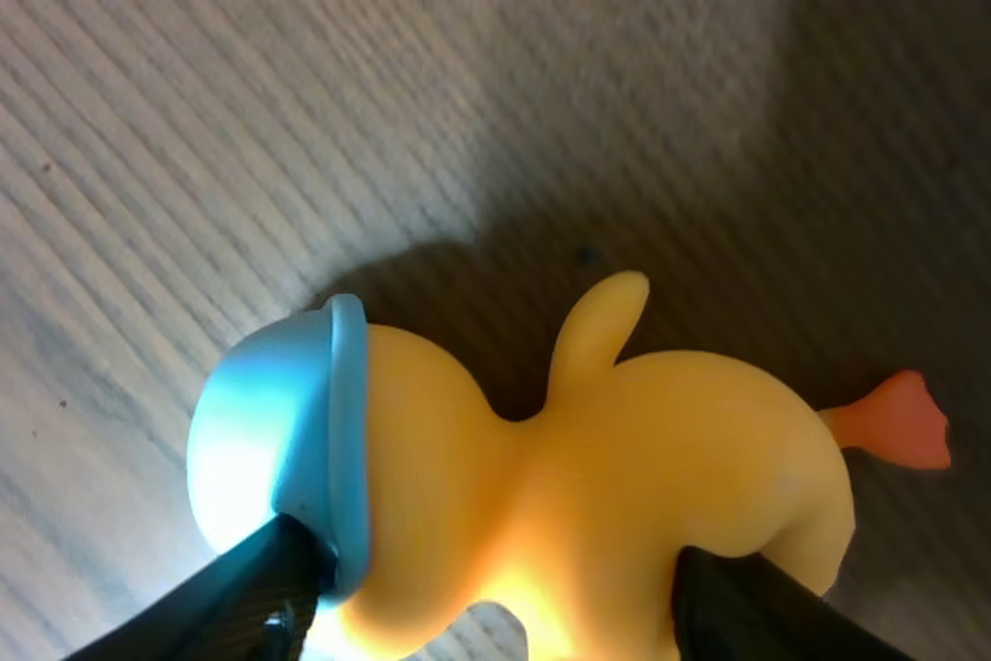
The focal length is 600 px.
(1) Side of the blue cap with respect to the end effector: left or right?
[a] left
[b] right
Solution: a
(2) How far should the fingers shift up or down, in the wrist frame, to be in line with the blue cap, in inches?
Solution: Up 0.7 inches
